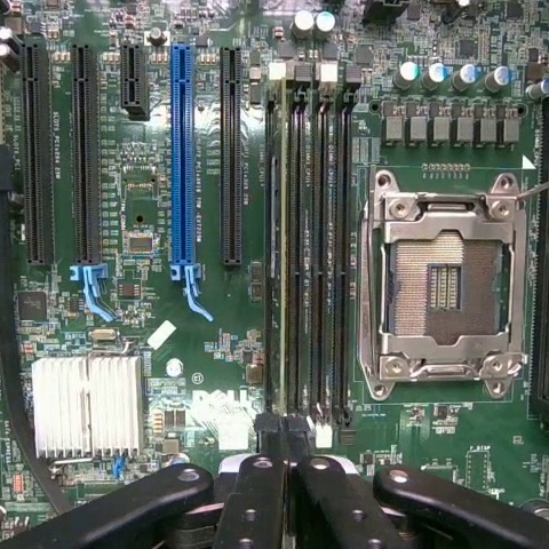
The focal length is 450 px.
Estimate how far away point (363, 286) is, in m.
0.20
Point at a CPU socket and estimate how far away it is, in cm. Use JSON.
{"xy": [443, 256], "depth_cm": 20.0}
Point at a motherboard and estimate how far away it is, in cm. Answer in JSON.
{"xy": [268, 212], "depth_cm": 19.7}
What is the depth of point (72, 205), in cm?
19.4
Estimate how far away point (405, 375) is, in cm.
20.1
